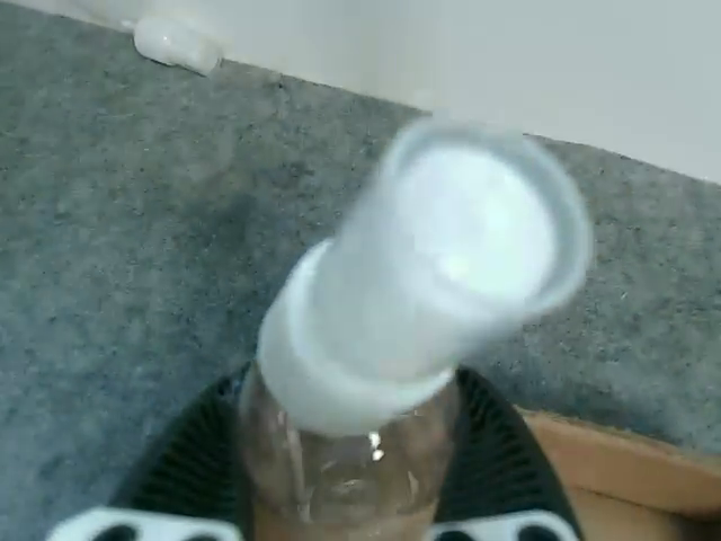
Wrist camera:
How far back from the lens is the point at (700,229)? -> 21.6cm.
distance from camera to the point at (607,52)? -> 20.4cm.
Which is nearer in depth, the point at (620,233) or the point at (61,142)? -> The point at (620,233).
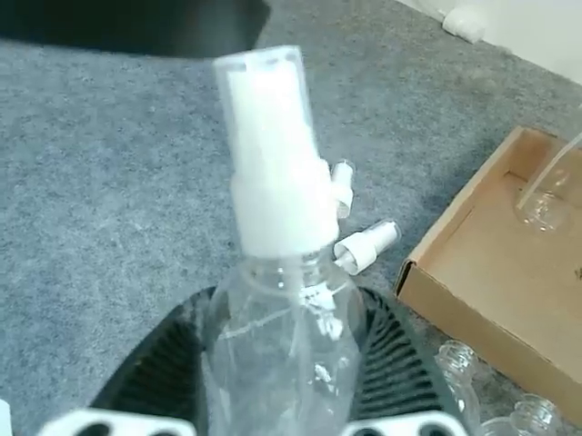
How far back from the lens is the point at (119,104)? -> 36.5cm.
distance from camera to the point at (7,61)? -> 40.5cm.
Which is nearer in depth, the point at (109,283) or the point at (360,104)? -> The point at (109,283).
